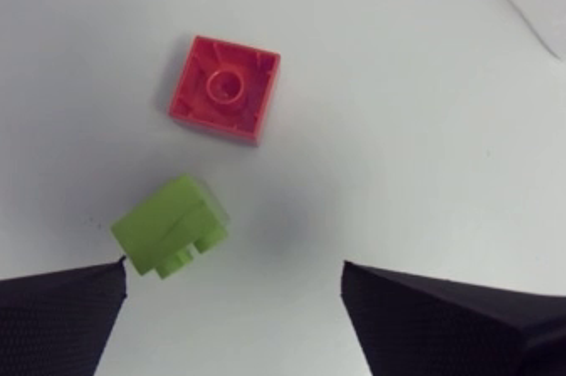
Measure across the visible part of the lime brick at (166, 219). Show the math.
Actual size ≈ 2.5 cm
Edges: (150, 195), (192, 258)
Size in the image = sqrt((192 - 150)^2 + (258 - 195)^2) = 76 px
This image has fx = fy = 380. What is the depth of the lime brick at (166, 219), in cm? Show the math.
Depth = focal length * actual size / size in the image = 380 * 2.5 / 76 = 12.5 cm
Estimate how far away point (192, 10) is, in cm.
15.7
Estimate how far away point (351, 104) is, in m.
0.147
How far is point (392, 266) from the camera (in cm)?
13.9
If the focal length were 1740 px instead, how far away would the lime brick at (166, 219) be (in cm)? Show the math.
Depth = focal length * actual size / size in the image = 1740 * 2.5 / 76 = 57.2 cm
